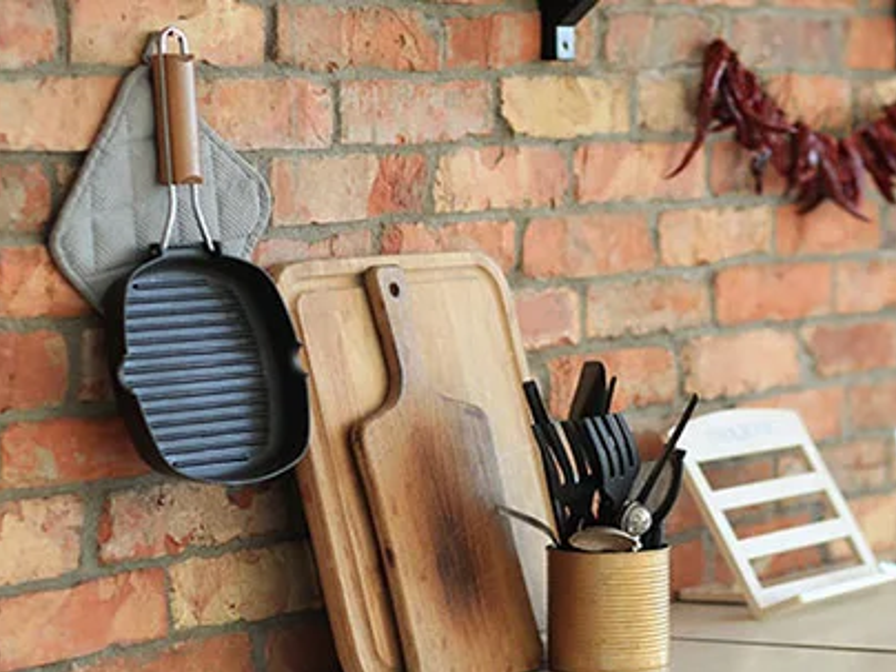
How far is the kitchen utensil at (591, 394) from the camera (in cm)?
234.4
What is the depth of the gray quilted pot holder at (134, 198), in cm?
207.6
